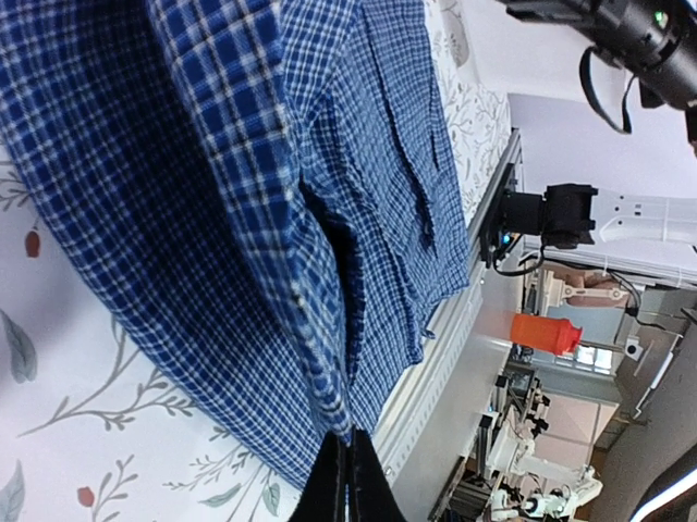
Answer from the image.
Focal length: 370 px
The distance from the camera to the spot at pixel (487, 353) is 62.2 cm.
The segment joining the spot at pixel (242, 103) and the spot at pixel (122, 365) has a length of 10.5 cm.
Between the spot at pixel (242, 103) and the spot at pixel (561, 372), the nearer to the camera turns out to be the spot at pixel (242, 103).
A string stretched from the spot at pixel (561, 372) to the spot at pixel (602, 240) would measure 383.2 cm.
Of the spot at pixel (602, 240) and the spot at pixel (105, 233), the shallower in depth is the spot at pixel (105, 233).
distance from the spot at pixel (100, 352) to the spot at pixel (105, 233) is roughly 4.7 cm
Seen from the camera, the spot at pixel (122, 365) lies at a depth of 11.6 cm.
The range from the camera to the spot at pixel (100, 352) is 10.9 cm.
